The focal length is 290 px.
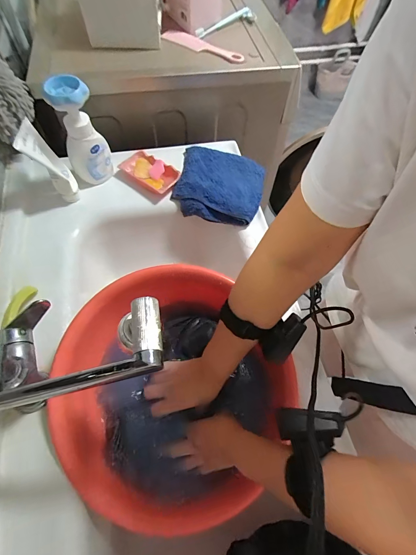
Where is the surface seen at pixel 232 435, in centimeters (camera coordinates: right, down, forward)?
(3.4, 22.4, 40.8)

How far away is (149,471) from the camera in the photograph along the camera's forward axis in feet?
1.42

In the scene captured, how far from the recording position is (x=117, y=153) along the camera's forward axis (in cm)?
68.3

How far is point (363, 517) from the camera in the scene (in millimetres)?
234

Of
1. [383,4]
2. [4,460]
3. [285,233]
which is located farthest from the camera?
[383,4]

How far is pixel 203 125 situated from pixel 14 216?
0.50 meters

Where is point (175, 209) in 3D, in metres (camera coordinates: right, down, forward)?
(-0.071, -0.147, 0.649)

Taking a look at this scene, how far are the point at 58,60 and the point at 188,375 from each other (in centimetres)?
67.2

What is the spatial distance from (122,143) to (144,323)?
0.63 m

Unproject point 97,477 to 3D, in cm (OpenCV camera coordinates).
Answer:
(-15.5, 28.2, 40.8)

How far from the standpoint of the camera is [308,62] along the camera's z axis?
2.06 meters

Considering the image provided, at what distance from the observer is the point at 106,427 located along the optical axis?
1.520 ft

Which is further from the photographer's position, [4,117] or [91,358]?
[4,117]

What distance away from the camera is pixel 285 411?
343 millimetres

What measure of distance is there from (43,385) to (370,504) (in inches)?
11.82

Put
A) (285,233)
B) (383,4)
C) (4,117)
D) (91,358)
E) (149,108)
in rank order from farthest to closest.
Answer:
(383,4) > (149,108) > (4,117) > (91,358) > (285,233)

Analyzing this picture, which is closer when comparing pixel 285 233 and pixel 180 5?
pixel 285 233

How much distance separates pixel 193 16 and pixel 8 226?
666 millimetres

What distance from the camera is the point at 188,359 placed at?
0.50 m

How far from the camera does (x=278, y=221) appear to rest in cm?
31.4

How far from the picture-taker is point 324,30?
1.88 meters

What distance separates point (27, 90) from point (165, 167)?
0.30 metres

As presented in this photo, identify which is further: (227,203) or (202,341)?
(227,203)
